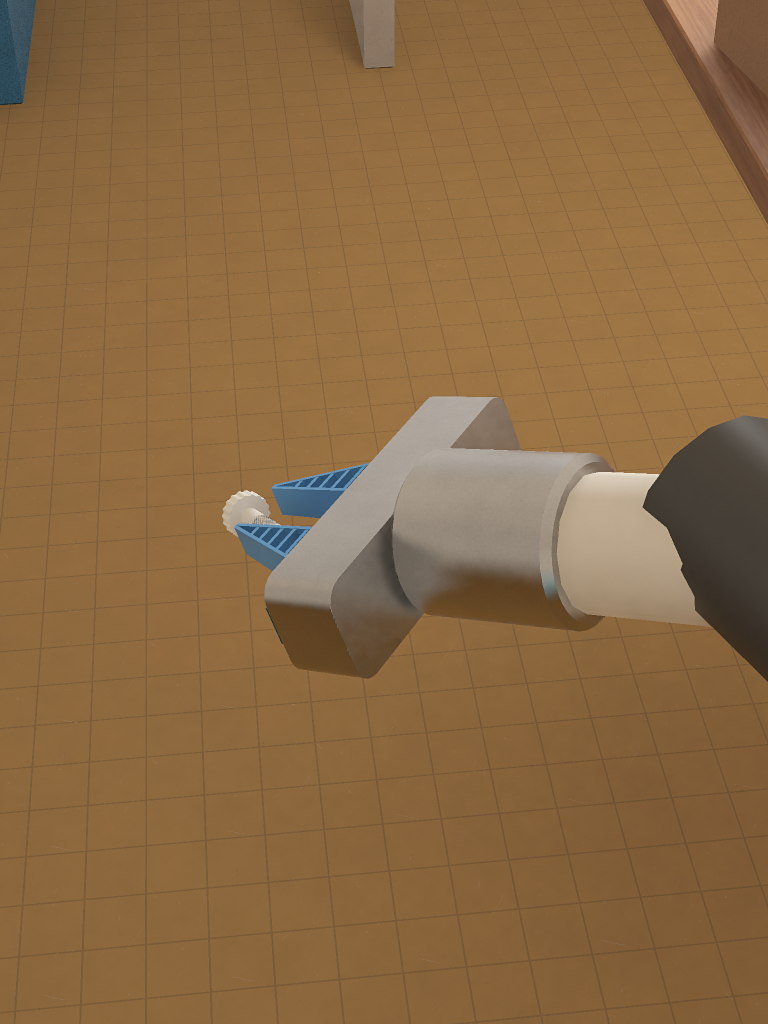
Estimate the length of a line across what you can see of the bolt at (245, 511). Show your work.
Physical size ~ 2.0 cm
Edges: (223, 519), (268, 505)
Size in pixels = sqrt((268 - 223)**2 + (519 - 505)**2) = 47 px
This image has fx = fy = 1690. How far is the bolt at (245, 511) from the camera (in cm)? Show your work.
Distance from the camera = focal length * physical size / size in pixels = 1690 * 2.0 / 47 = 71.9 cm
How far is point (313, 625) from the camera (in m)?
0.596
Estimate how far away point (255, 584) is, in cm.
182.3
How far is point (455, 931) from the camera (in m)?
1.473
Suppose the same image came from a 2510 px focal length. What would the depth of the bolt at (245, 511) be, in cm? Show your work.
Distance from the camera = focal length * physical size / size in pixels = 2510 * 2.0 / 47 = 106.8 cm
